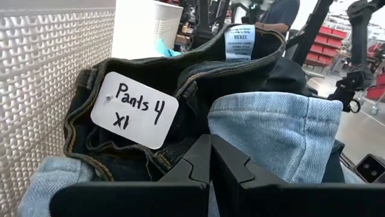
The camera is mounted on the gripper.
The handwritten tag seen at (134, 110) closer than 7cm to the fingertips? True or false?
true
